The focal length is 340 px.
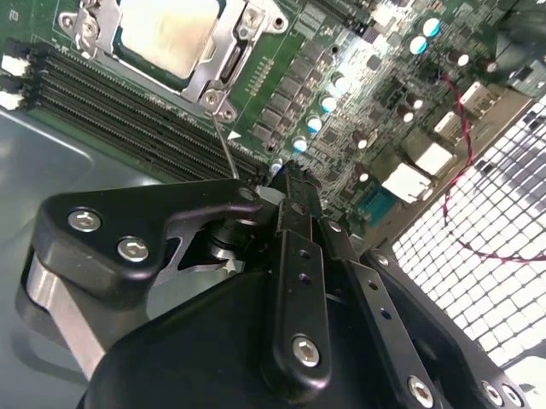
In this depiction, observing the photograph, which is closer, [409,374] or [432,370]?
[409,374]

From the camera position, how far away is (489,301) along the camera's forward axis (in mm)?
129

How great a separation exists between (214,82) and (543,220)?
6.40 inches

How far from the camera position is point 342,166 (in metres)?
0.213

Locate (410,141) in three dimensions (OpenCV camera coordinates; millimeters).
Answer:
(79, -35, 192)

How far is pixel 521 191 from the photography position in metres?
0.139

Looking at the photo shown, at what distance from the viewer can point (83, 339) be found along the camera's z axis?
6.4 centimetres

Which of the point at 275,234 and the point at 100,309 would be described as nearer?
the point at 100,309

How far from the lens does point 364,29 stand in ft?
0.513

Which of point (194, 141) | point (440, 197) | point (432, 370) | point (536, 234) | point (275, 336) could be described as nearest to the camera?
point (275, 336)

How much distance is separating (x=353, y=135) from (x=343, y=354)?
0.488 feet

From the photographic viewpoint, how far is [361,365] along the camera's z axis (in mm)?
73

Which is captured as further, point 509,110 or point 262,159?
point 262,159

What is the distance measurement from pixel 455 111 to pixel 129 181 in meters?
0.192

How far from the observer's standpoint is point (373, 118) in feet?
0.640

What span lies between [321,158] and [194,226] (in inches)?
5.16

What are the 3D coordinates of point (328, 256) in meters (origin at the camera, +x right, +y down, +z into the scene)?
(0.018, 0.017, 0.106)

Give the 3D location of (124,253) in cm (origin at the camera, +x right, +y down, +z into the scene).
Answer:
(-2.9, 1.0, 6.7)

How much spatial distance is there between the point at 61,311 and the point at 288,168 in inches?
4.21

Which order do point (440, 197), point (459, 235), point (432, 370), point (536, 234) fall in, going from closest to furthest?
point (432, 370), point (536, 234), point (459, 235), point (440, 197)

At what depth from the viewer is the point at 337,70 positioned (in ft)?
0.599

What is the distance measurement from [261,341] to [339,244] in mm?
54

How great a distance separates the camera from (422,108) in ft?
0.624
